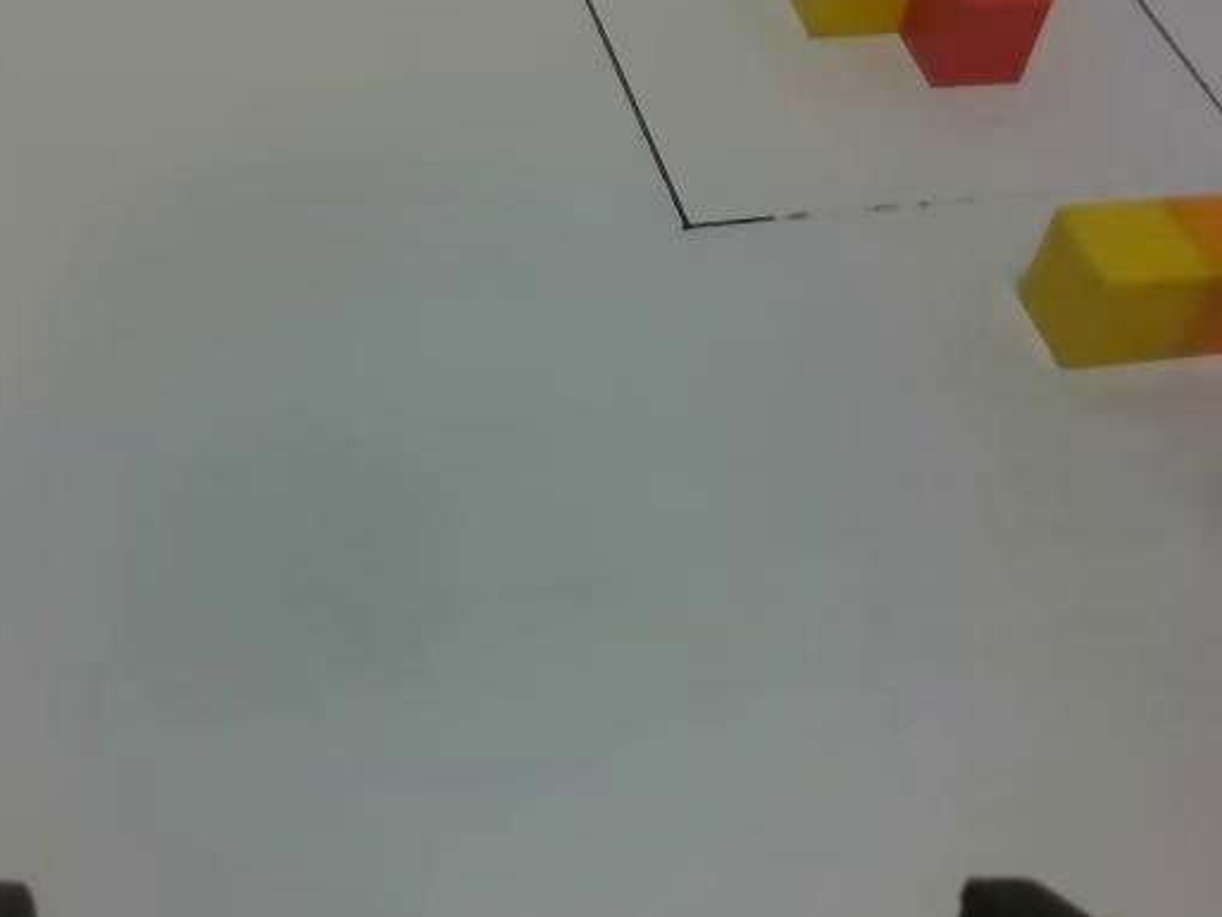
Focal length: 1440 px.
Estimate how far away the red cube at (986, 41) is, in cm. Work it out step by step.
Real size ≈ 5.1 cm
Edges: (906, 41), (1035, 41)
Size in pixels = 1035 − 906 = 129 px
Depth = focal length × real size / size in pixels = 1440 × 5.1 / 129 = 56.9 cm
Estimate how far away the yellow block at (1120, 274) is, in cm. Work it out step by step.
Real size ≈ 5.4 cm
Edges: (1116, 203), (1126, 362)
Size in pixels = √((1126 − 1116)² + (362 − 203)²) = 159 px
Depth = focal length × real size / size in pixels = 1440 × 5.4 / 159 = 48.9 cm
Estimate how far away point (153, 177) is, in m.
0.551
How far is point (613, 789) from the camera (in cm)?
40.0
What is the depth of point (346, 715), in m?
0.411
